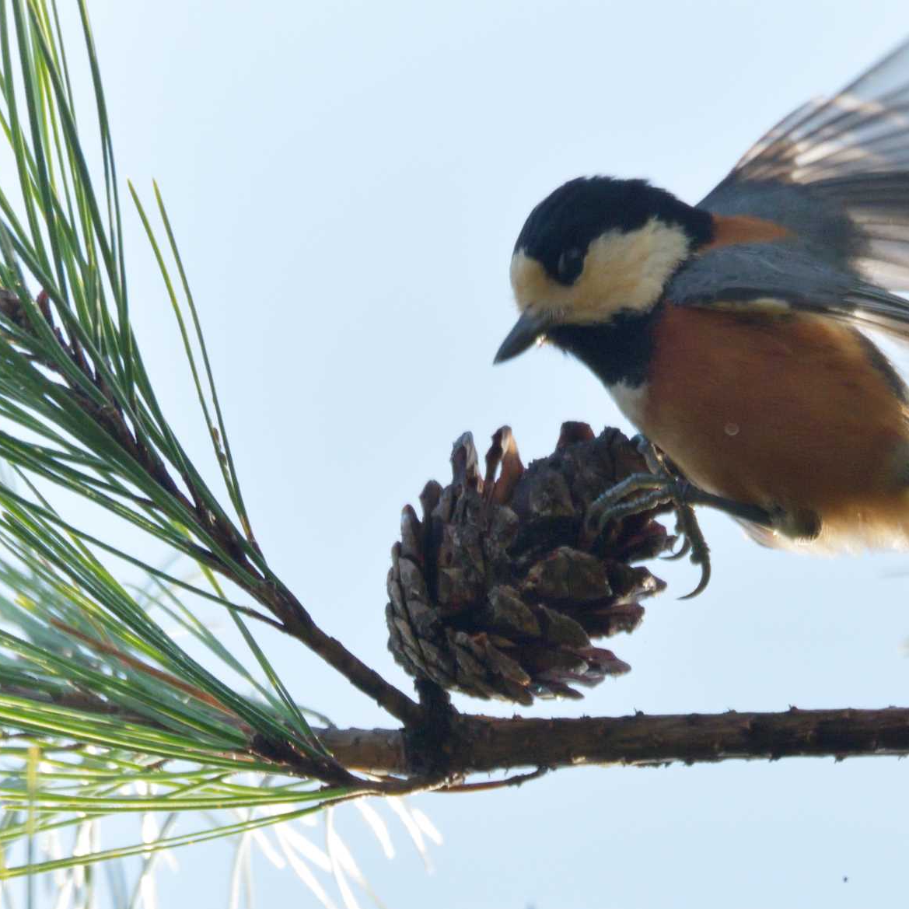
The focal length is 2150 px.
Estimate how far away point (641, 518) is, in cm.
34.7
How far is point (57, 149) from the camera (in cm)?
28.0
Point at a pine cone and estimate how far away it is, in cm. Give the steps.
Location: (522, 570)
Edges: (417, 675), (638, 449)
Size in the image = √((638 − 417)² + (675 − 449)²) = 316 px
True size ≈ 4.8 cm
Distance = focal length × true size / size in the image = 2150 × 4.8 / 316 = 32.7 cm
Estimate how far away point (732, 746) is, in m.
0.303
